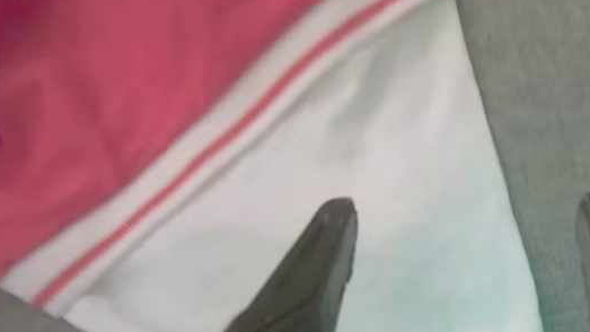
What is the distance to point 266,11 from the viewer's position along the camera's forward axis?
6.82 inches

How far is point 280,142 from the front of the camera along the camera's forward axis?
17.8 cm

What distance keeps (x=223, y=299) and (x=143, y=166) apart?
49 millimetres

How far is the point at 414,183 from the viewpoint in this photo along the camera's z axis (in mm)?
159

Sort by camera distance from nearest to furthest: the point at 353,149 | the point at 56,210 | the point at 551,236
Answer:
the point at 551,236, the point at 353,149, the point at 56,210

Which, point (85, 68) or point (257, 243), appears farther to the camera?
point (85, 68)

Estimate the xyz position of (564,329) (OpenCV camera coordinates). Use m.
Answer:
(0.071, 0.045, 0.137)

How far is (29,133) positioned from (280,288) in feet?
0.473

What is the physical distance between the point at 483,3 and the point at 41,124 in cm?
14.5

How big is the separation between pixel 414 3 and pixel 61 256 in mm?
131

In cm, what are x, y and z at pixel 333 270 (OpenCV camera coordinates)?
(0.6, 1.7, 9.0)

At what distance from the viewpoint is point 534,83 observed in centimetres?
15.6

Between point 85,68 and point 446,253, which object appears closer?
point 446,253

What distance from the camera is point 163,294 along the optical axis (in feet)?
0.588

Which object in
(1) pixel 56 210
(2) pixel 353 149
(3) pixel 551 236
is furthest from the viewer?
(1) pixel 56 210

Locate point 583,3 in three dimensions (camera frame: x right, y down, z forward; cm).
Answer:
(8.8, -5.1, 15.7)

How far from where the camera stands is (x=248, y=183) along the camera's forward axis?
7.00 inches

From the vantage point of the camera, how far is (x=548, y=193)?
14.7 cm

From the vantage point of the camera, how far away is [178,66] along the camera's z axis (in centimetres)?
18.6

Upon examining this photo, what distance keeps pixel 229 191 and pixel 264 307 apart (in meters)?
0.098

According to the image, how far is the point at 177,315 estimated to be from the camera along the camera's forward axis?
176 millimetres

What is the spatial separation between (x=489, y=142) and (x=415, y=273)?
4.4 centimetres
